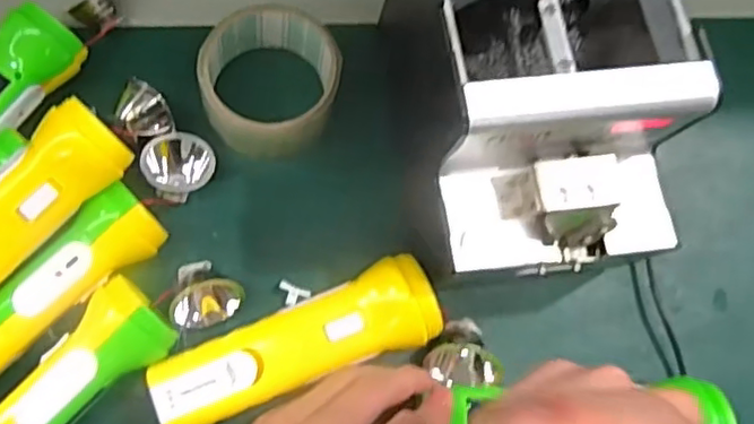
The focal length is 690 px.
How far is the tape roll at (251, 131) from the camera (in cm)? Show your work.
Edges: (268, 6), (268, 159)
True size ≈ 9.8 cm
Apparent size = 159 - 6 = 153 px
Distance from the camera = focal length · true size / apparent size = 690 · 9.8 / 153 = 44.2 cm
